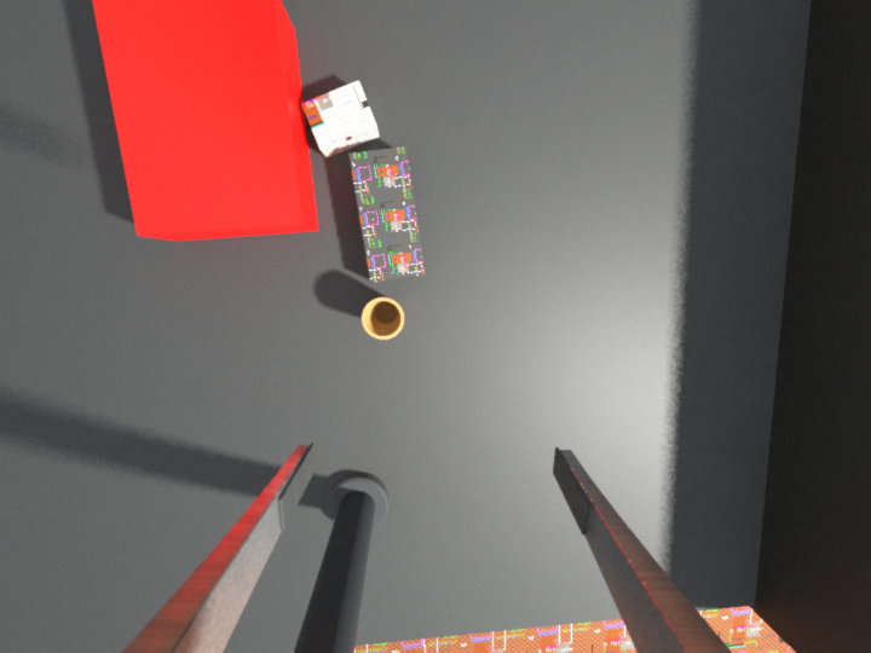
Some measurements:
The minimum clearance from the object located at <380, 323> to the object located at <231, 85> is 0.118 m.
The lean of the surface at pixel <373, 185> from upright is 90 degrees.
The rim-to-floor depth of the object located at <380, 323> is 0.069 m.
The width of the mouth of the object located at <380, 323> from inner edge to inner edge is 0.044 m.
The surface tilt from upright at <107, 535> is 90 degrees.
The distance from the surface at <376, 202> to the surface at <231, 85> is 0.195 m.
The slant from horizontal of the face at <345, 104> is 0 degrees.
